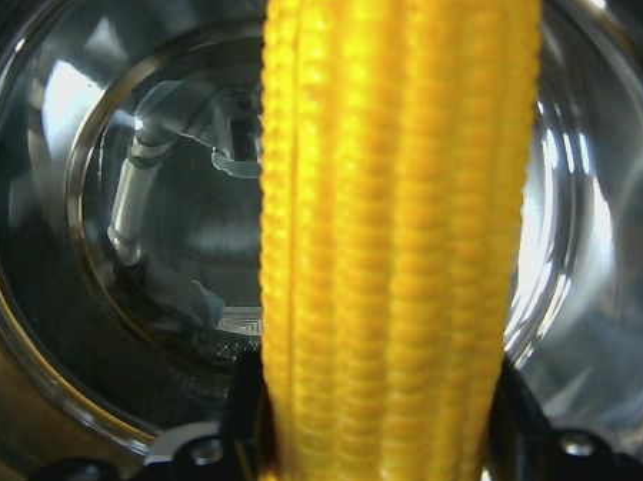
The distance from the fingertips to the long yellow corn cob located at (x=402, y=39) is 3.8 in.
